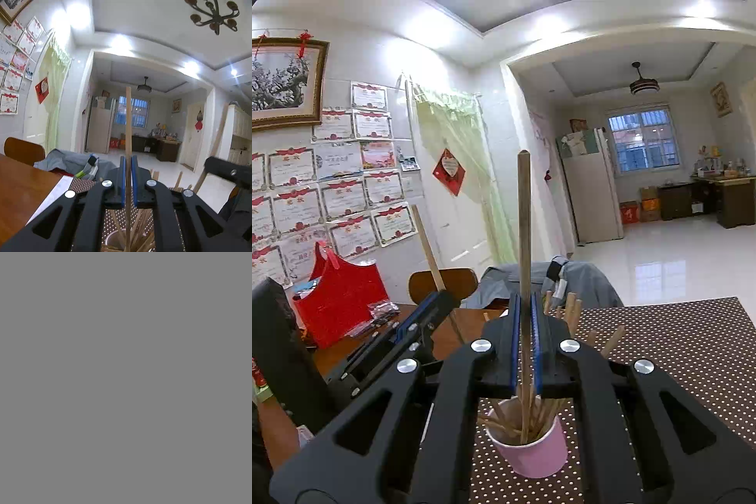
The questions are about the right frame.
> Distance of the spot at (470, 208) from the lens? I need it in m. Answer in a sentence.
The camera is separated from the spot at (470, 208) by 2.022 metres.
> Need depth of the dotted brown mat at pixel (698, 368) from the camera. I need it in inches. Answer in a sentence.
The estimated depth of the dotted brown mat at pixel (698, 368) from the camera is 10.2 inches.
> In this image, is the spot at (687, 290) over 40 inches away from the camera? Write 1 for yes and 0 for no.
1
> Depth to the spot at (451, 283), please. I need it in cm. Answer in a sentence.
The camera sees the spot at (451, 283) at a depth of 101.0 centimetres.
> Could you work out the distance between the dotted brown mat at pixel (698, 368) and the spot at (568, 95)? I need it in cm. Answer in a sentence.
Measured in 3D, the distance from the dotted brown mat at pixel (698, 368) to the spot at (568, 95) is 391.2 centimetres.
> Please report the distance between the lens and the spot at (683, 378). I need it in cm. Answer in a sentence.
Relative to the camera, the spot at (683, 378) sits at a depth of 26.0 centimetres.
